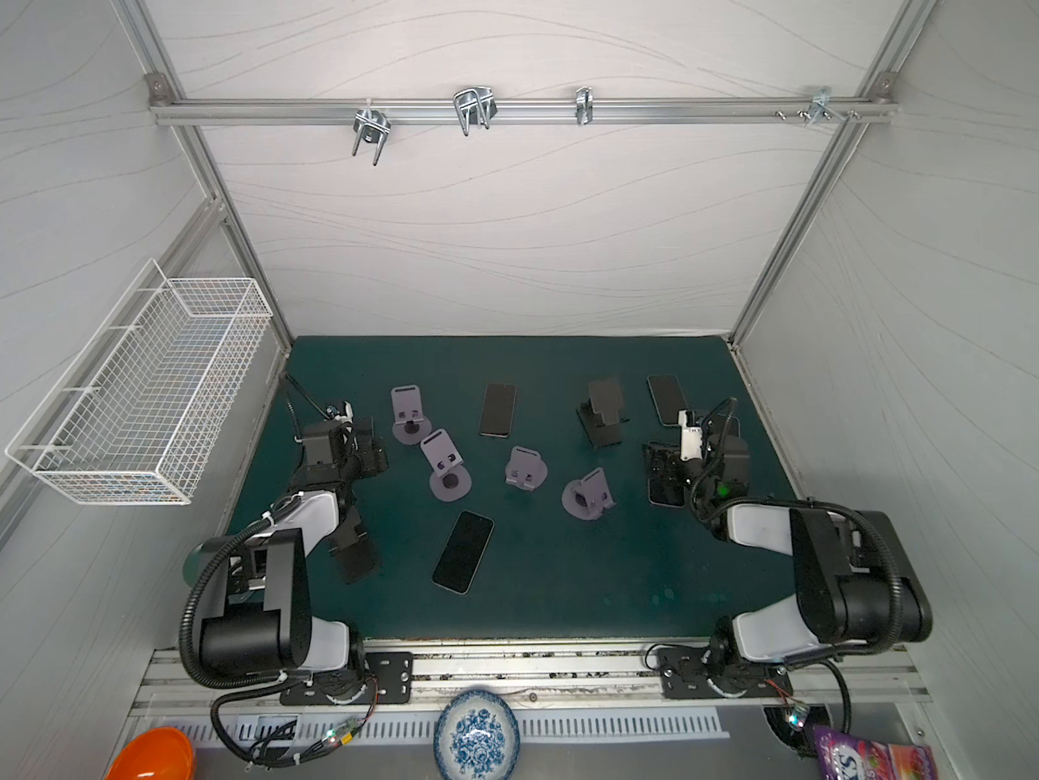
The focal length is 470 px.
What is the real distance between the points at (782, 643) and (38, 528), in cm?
95.4
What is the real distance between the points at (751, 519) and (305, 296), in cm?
103.0
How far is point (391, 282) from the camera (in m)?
1.142
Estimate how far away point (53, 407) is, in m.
0.601
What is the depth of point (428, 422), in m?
1.077
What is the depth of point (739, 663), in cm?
65.3
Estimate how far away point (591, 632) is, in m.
0.799
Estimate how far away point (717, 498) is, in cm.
75.2
